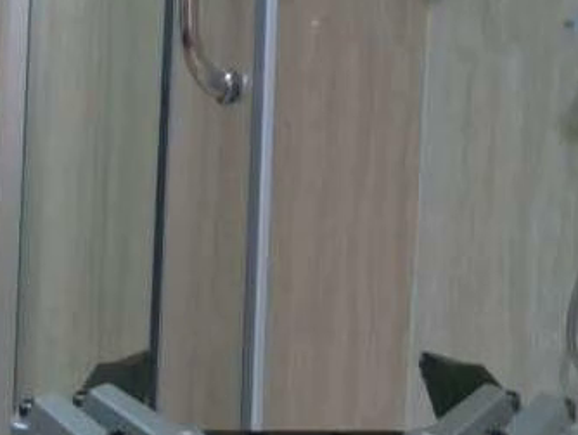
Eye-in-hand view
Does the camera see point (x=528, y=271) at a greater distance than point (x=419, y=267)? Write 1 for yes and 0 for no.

0

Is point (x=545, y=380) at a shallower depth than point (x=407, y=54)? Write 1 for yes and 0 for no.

1

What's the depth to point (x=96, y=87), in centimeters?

Roughly 75.8 cm.

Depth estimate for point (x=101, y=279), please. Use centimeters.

Looks like 78.2 cm.

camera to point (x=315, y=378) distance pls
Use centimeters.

It's 106.5 cm away.

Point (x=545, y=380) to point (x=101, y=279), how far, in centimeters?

Just about 72.6 cm.

